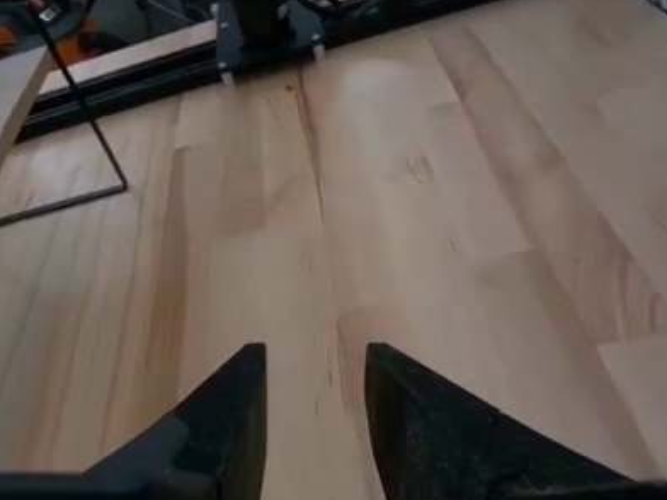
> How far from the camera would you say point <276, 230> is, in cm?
43.8 centimeters.
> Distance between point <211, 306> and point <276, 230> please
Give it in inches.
3.3 inches.
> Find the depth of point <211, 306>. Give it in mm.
395 millimeters.
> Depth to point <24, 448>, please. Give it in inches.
13.3 inches.
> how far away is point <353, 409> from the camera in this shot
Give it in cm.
31.8 centimeters.
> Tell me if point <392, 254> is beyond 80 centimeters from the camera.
No.
